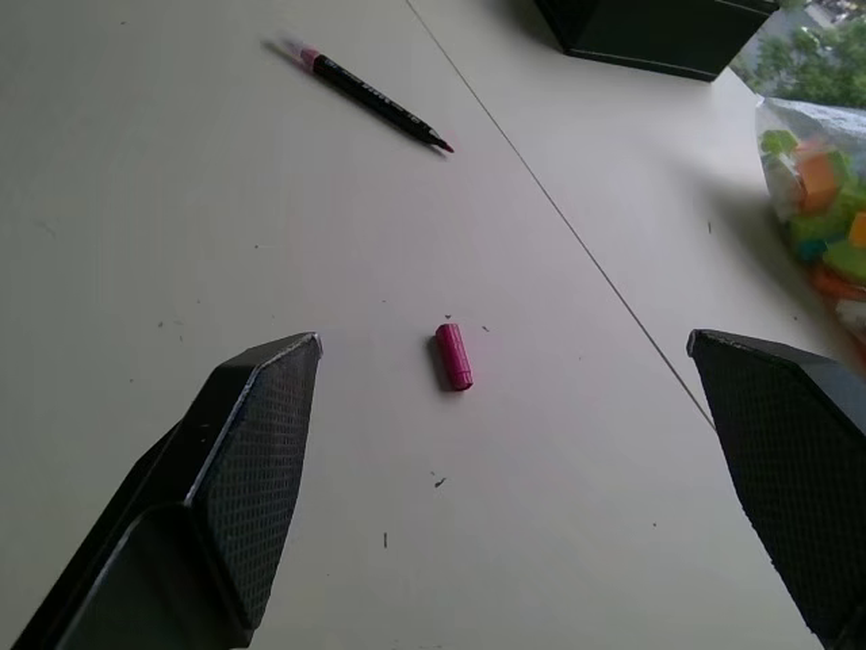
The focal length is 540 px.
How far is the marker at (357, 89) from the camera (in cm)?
35.1
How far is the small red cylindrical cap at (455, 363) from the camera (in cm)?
25.4
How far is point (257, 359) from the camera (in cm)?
7.7
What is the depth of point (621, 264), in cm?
33.9
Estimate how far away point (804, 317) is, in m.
0.375
